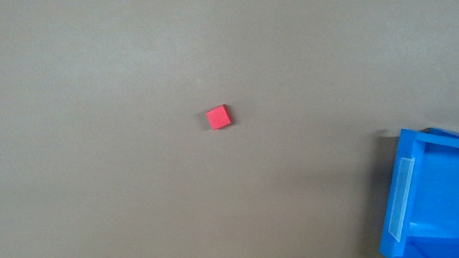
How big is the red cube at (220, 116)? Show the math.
Physical size ≈ 3.7 cm
Edges: (209, 122), (228, 113)
Size in pixels = √((228 - 209)² + (122 - 113)²) = 21 px
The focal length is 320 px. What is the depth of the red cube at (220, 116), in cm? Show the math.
Distance from the camera = focal length · physical size / size in pixels = 320 · 3.7 / 21 = 56.4 cm
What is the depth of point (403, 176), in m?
0.563
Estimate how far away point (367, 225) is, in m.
0.647
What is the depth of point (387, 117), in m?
0.594
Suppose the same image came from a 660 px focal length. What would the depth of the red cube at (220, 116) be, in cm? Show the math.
Distance from the camera = focal length · physical size / size in pixels = 660 · 3.7 / 21 = 116.3 cm
